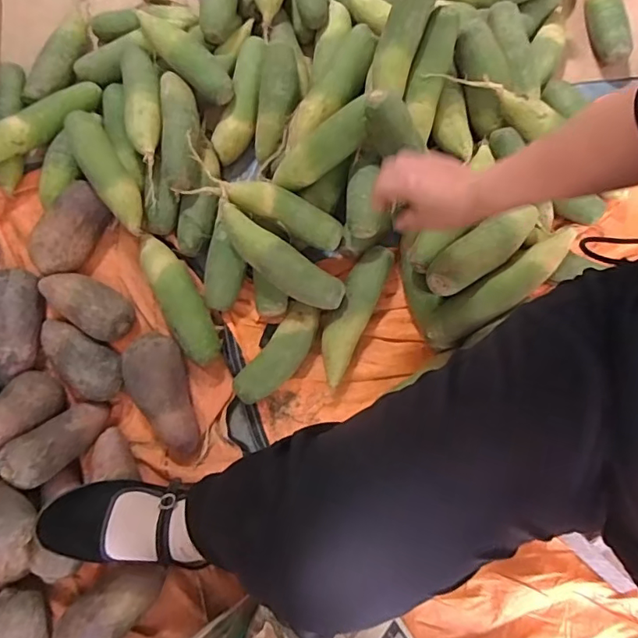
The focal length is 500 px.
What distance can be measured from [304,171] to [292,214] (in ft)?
0.209

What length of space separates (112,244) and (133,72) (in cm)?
27.2

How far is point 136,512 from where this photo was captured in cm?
58.5

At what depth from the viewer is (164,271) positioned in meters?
0.696

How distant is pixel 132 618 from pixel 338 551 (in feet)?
1.546

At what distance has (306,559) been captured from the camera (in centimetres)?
25.9

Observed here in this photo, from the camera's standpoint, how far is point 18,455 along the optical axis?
60.4 cm

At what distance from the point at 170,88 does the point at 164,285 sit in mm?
314

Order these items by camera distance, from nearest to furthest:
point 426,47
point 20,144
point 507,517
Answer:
point 507,517
point 426,47
point 20,144

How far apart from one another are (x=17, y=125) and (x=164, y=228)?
0.282m

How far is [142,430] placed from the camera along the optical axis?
70.8cm

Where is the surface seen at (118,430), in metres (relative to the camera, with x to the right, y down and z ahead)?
(-0.276, 0.154, 0.689)

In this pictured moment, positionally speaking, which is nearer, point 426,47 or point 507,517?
point 507,517

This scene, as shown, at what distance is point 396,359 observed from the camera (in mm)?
729

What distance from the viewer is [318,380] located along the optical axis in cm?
72.4

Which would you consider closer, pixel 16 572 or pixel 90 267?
pixel 16 572

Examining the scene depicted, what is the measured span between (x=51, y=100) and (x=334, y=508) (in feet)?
2.678

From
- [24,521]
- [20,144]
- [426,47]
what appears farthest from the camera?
[20,144]

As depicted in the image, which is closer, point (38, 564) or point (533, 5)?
point (38, 564)

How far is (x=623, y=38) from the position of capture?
2.633 feet

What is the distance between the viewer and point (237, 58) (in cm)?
82.1

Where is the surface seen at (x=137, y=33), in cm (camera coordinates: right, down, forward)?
(-29.9, -47.0, 81.3)

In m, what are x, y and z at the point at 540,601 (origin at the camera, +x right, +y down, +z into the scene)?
(0.283, 0.360, 0.636)
